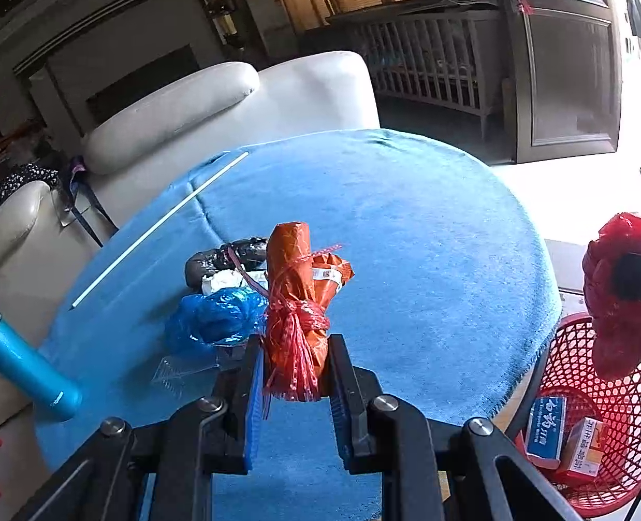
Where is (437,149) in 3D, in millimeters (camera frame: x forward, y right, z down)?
(551, 226, -208)

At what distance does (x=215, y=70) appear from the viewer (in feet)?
2.342

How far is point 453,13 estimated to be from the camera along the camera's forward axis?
4.238 ft

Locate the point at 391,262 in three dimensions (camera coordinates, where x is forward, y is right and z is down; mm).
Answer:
(374, 85, 2)

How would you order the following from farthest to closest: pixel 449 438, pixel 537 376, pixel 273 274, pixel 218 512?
1. pixel 537 376
2. pixel 218 512
3. pixel 273 274
4. pixel 449 438

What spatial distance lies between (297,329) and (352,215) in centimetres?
37.0

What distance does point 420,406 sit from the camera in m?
0.239

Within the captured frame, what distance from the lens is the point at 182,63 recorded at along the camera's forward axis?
139.14 inches

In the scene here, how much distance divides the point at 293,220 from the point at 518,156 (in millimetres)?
1599

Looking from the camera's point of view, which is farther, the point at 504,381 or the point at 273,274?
the point at 504,381

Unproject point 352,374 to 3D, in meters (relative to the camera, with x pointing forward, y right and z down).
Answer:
(0.094, 0.010, 0.035)

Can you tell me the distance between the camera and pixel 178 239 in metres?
0.555

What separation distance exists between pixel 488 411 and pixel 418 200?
31.6 centimetres

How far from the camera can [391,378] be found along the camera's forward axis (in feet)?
0.873

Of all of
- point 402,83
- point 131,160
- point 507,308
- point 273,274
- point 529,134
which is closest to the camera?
point 273,274

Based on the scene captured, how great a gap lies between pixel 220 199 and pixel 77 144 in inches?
171.77

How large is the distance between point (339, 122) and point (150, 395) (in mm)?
861

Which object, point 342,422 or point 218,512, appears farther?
point 218,512

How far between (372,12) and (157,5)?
11.064 feet

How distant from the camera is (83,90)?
2.994m

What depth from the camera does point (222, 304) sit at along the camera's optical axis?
30.1cm

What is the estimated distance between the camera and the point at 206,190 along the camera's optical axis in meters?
0.690

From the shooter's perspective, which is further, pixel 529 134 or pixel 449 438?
pixel 529 134
